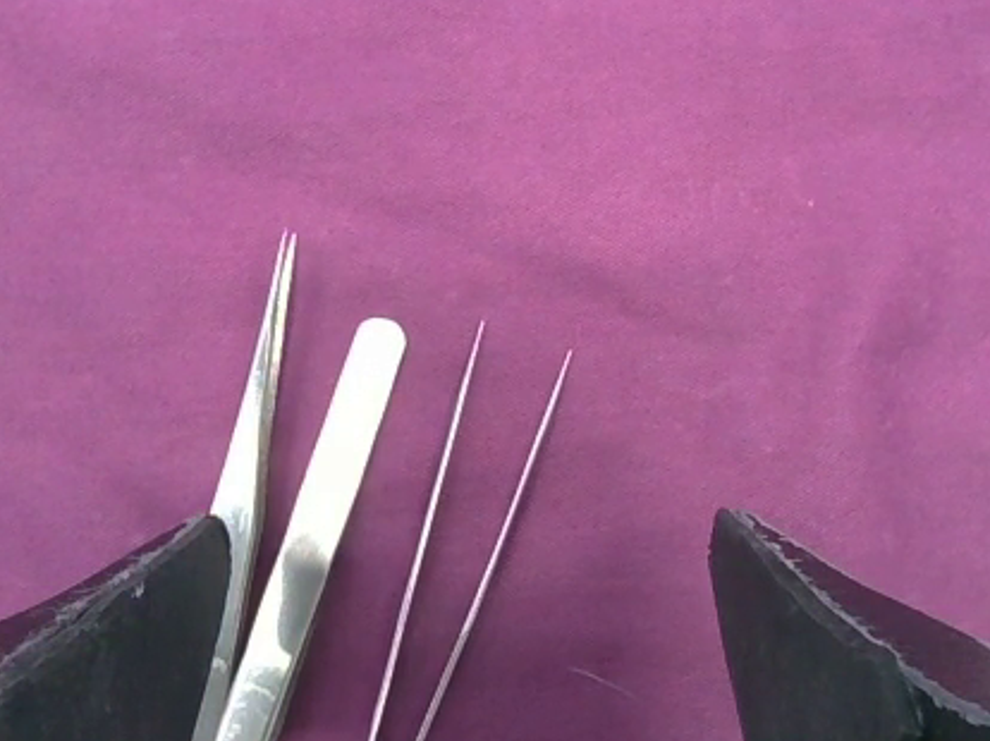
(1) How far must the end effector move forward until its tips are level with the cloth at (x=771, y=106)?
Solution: roughly 7.6 cm
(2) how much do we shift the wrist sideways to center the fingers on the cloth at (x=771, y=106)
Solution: right: 5.6 cm
